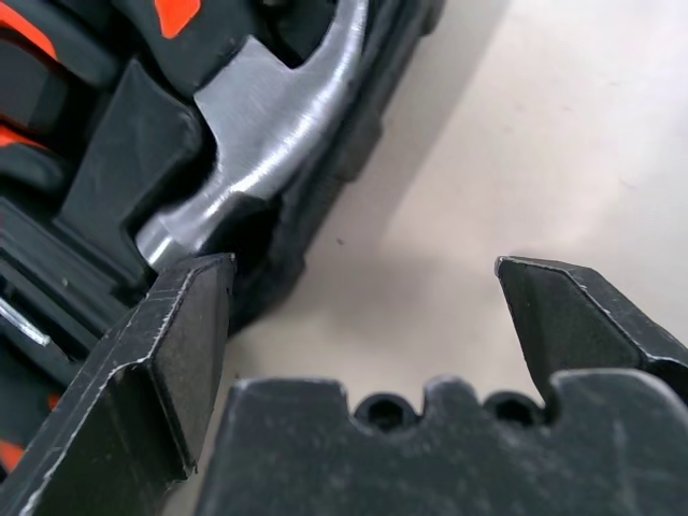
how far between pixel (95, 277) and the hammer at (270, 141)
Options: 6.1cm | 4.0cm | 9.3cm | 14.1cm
6.1cm
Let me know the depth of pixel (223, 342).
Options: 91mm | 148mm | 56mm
91mm
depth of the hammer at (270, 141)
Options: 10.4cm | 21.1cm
10.4cm
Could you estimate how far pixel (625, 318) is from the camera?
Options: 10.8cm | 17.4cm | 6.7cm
6.7cm
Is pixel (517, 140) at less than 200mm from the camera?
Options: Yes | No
Yes
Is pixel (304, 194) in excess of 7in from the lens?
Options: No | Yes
No
